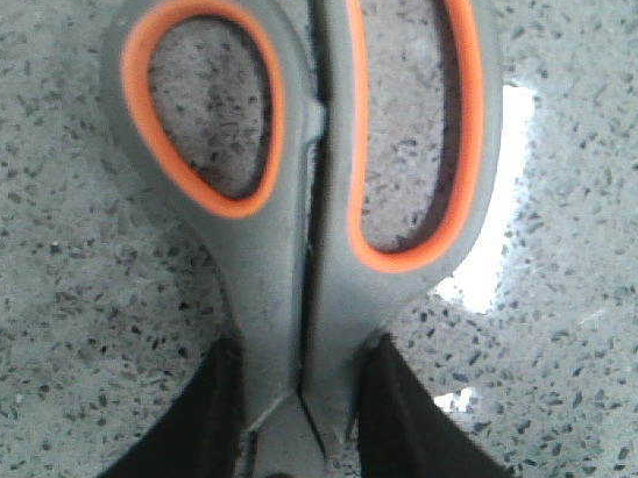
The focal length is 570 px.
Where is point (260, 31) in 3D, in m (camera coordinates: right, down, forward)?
(-0.011, -0.038, 0.105)

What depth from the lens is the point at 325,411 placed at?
110 mm

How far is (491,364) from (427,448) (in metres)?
0.053

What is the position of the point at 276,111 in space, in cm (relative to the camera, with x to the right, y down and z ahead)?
(-0.8, -2.3, 10.4)

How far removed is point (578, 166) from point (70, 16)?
10.9cm

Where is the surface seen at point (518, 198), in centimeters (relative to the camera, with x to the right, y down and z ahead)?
(4.2, -0.9, 12.1)

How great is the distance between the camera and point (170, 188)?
0.103 metres

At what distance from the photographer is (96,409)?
12.8cm

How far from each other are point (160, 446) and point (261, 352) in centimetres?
3.1

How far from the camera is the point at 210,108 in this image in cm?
11.8

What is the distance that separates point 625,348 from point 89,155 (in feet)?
0.398

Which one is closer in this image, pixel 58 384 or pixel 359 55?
pixel 359 55

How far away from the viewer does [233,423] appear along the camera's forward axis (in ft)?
0.312

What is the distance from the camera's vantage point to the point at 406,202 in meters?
0.121

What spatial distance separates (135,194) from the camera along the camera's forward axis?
0.397ft

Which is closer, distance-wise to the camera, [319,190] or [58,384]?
[319,190]

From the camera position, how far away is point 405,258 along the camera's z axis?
11.2 cm

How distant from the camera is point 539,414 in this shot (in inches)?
5.07

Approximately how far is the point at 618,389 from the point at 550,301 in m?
0.025

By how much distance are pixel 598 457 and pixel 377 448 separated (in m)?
0.063
